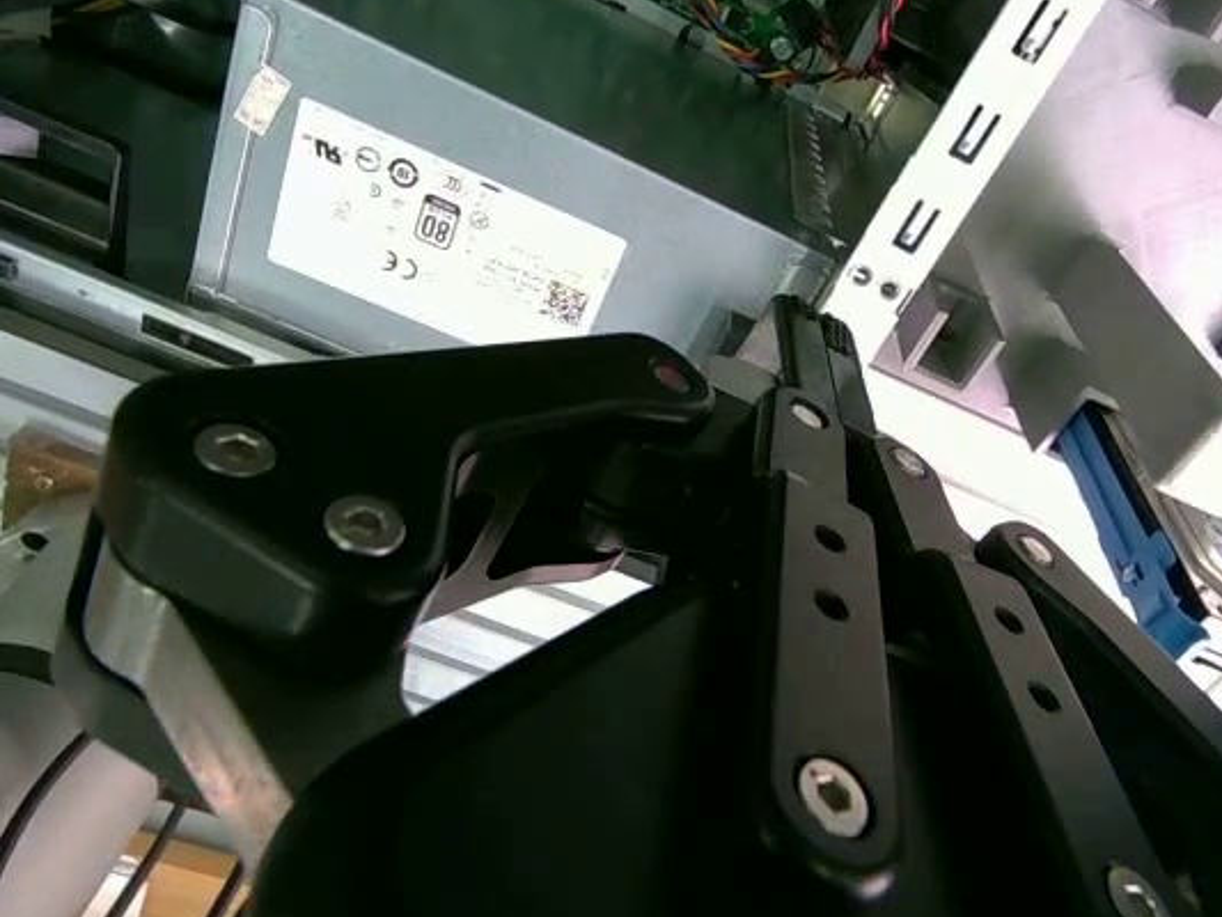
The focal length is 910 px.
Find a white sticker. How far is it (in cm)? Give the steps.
Location: (395, 225)
Edge pixels: (285, 178), (594, 313)
Size in pixels = √((594 - 285)² + (313 - 178)²) = 337 px
True size ≈ 7.6 cm
Depth = focal length · true size / size in pixels = 910 · 7.6 / 337 = 20.5 cm
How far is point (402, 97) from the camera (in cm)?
19.6
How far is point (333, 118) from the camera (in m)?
0.20
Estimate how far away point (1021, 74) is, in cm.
17.4
